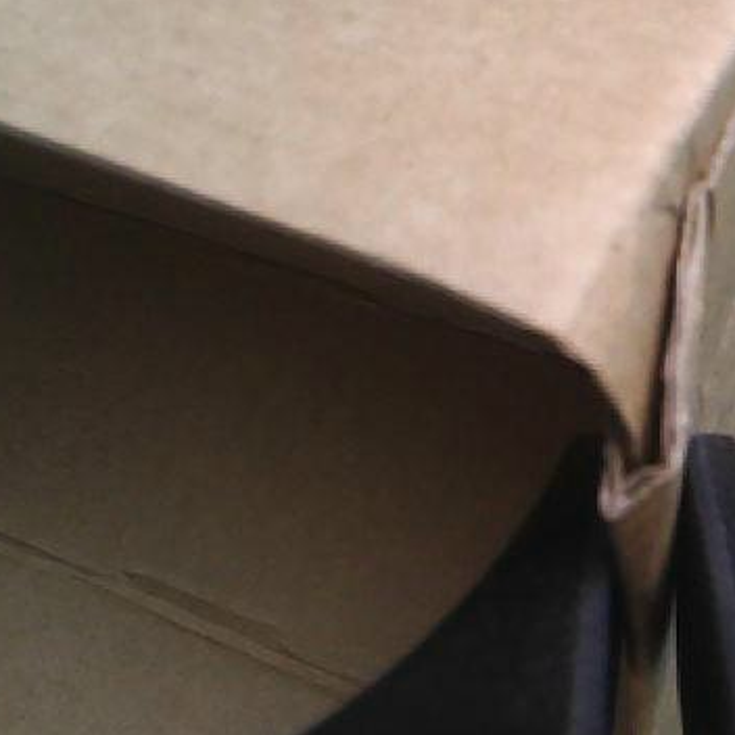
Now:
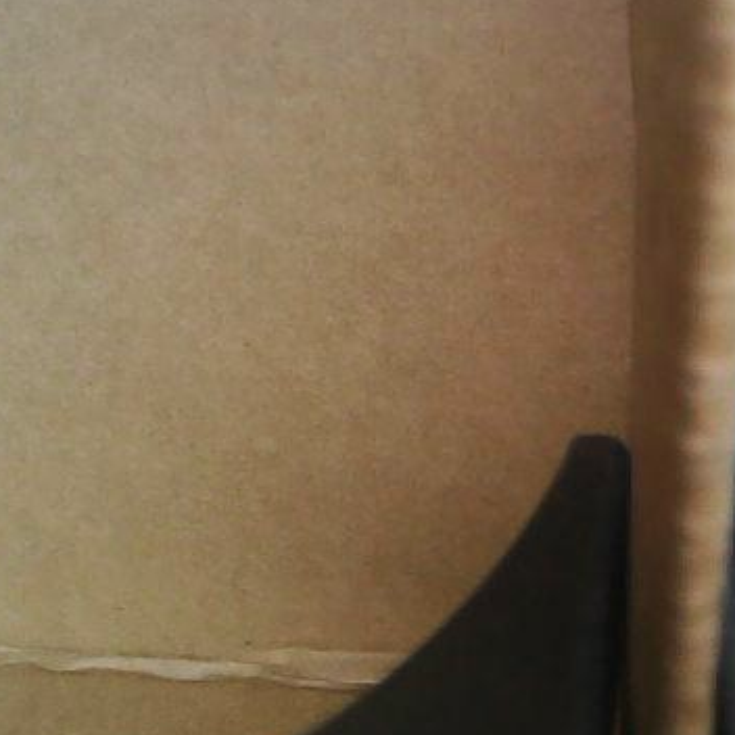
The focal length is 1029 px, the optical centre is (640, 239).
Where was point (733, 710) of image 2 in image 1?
on the gripper
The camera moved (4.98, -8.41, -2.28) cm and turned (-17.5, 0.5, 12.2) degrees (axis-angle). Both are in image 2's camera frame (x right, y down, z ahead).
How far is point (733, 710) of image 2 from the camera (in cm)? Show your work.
Same point in image 1: it moves with the camera, so can't triangulate
Depth by eye ≈ 7.0 cm
